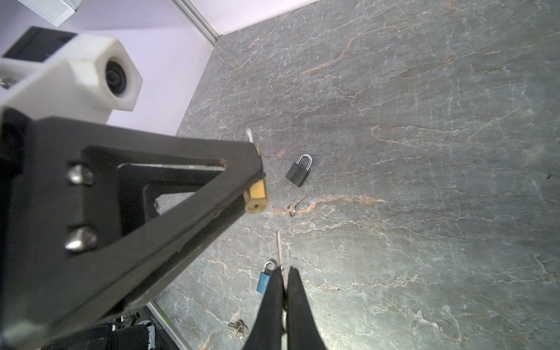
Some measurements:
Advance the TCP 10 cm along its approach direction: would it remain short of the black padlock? yes
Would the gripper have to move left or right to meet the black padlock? right
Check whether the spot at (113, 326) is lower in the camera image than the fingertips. yes
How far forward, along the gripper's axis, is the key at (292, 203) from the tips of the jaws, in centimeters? 19.7
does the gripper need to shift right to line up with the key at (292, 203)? yes
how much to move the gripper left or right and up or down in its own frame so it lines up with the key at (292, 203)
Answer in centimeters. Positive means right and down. (1.9, 10.2)
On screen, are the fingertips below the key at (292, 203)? yes
